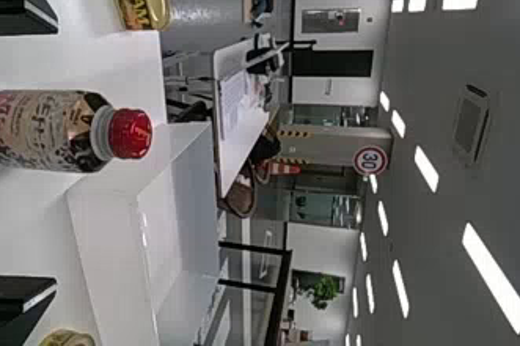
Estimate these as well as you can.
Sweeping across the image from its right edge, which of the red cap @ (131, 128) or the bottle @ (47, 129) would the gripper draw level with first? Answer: the red cap
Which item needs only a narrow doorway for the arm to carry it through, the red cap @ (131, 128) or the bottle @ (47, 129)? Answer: the red cap
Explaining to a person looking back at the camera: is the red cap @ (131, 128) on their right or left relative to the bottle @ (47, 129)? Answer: left
